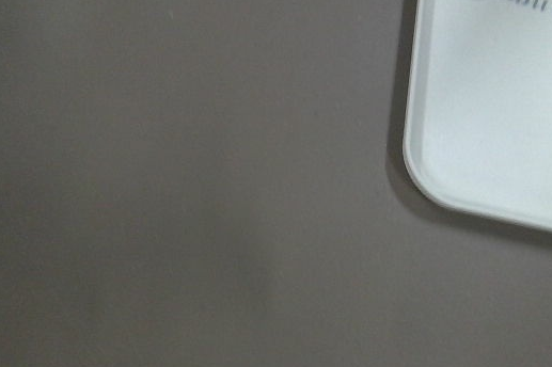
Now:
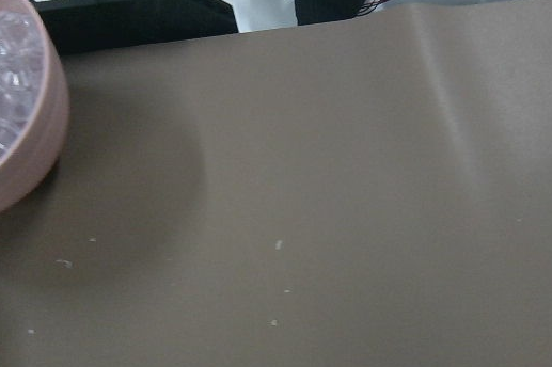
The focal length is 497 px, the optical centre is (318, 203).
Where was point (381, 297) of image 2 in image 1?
out of view
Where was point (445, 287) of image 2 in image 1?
[28, 61]
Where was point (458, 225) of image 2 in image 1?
[90, 0]
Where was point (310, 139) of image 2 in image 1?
out of view
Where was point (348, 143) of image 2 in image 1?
out of view
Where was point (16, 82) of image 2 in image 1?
out of view
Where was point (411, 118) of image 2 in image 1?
out of view
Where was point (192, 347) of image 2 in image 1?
out of view
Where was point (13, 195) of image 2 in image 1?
out of view
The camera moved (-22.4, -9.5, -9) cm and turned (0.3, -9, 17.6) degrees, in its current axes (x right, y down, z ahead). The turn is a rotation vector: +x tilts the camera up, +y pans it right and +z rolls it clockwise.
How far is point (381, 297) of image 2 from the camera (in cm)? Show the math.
Match in image 1: out of view, so can't triangulate
Depth ~ 37.5 cm
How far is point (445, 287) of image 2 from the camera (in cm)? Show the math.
Match in image 1: (28, 61)
Lens distortion: small
With the camera's turn undone = (28, 61) rotated by (-0.3, 9, -17.6) degrees = (98, 150)
Disparity in x = 98 - 445 = -347 px
Pixels from centre = 98 - 318 = -220 px
Depth = (focal length * move right - pixels from centre * move ahead) / disparity = (497 * (-22.4) - (-220) * (-9)) / (-347) = (-11132.8 - 1980) / (-347) = -13112.8 / (-347) = 37.8 cm
